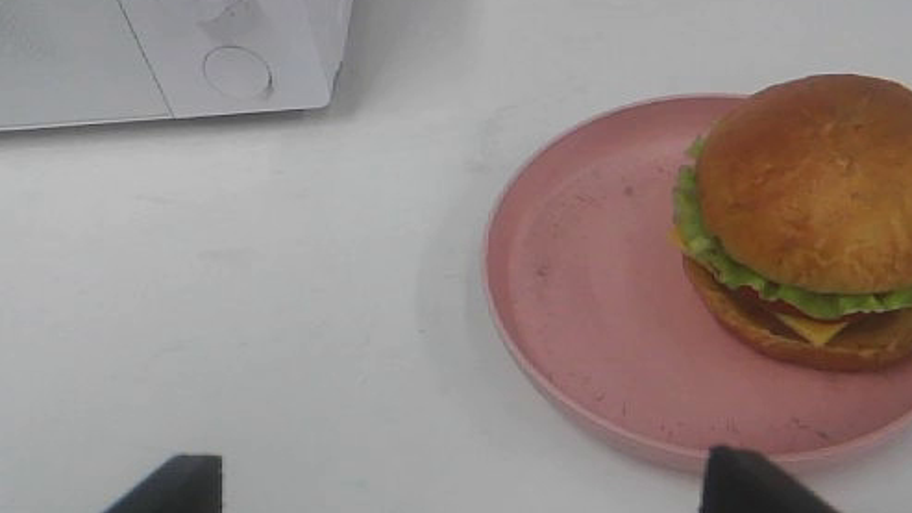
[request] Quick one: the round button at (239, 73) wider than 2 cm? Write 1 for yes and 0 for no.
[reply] 1
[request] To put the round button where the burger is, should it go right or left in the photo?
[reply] right
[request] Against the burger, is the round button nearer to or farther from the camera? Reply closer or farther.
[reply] farther
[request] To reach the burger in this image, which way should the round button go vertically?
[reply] down
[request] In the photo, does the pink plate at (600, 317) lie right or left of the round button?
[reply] right
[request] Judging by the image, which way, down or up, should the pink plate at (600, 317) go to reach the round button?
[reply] up
